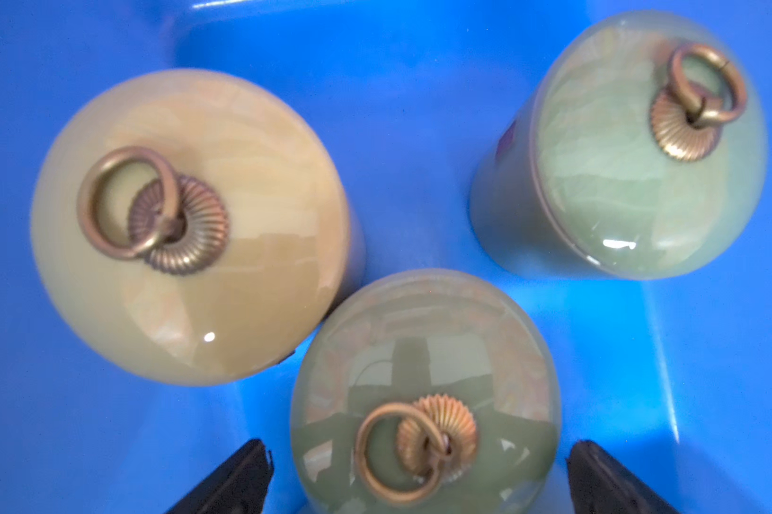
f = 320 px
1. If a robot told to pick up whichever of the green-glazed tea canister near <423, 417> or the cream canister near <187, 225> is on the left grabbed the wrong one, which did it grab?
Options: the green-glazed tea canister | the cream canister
the green-glazed tea canister
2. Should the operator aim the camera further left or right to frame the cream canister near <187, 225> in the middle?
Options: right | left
left
